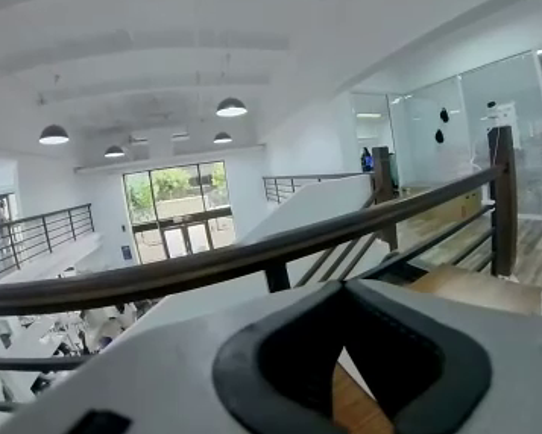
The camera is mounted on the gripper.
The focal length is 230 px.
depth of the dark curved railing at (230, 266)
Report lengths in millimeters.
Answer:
593 mm
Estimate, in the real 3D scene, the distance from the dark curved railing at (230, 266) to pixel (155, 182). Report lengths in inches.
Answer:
305.3 in
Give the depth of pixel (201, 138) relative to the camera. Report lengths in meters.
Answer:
6.592 m
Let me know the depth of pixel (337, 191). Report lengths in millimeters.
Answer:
2386 mm
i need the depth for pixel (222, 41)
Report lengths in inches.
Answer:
143.1 in
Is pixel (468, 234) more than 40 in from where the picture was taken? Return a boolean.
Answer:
True
